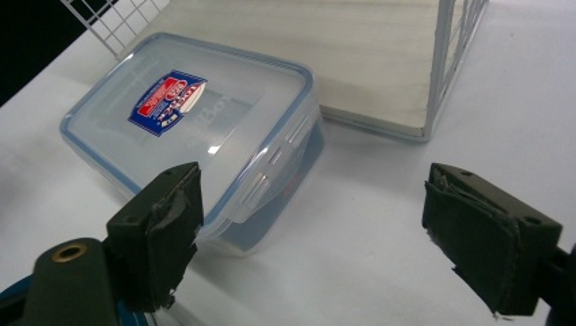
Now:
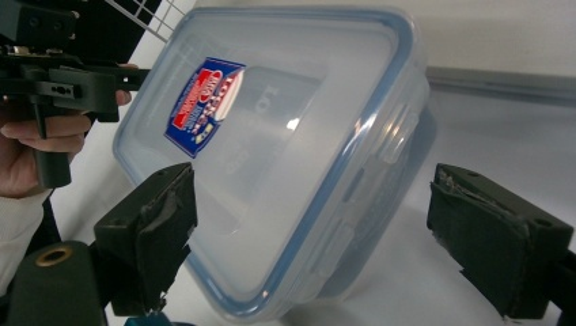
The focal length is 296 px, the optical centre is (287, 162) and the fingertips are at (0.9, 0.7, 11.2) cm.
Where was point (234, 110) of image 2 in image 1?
[196, 107]
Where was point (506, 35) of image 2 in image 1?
[364, 95]
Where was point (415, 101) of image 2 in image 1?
[311, 114]
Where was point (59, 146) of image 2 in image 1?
out of view
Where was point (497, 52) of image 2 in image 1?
[359, 103]
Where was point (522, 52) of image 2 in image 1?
[371, 106]
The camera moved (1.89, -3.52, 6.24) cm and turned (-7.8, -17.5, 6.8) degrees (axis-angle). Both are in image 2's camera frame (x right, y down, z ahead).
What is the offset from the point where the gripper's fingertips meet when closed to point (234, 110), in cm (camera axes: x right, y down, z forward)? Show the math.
In image 1: (196, 107)
Lens distortion: small
Without the rotation = (196, 107) rotated by (7.8, 17.5, -6.8) degrees = (280, 73)
Parallax in x = 280 - 234 = 46 px
Pixels from centre = 280 - 287 = -7 px
Depth = (focal length · move right - pixels from centre · move ahead) / parallax = (296 · 1.89 - (-7) · 6.24) / 46 = (559.44 - (-43.68)) / 46 = 603.12 / 46 = 13.1 cm
Right of the camera = (x - centre x) · depth / focal length = (234 - 287) · 13.1 / 296 = -2.3 cm
Down from the camera = (y - centre y) · depth / focal length = (110 - 162) · 13.1 / 296 = -2.3 cm
Offset = (right, down, depth) - fingertips = (-2.3, -2.3, 13.1) - (0.9, 0.7, 11.2) = (-3.2, -3.0, 1.9) cm
Is that point where the fingertips would close? no
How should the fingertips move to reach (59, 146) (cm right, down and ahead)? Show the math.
In image 1: out of view, so can't triangulate
Estimated depth ≈ 25.4 cm
Right of the camera ≈ -19.8 cm
Down from the camera ≈ -1.4 cm
Offset = (right, down, depth) - fingertips = (-19.8, -1.4, 25.4) - (0.9, 0.7, 11.2) = (-20.7, -2.1, 14.2) cm
Is that point where the fingertips would close? no
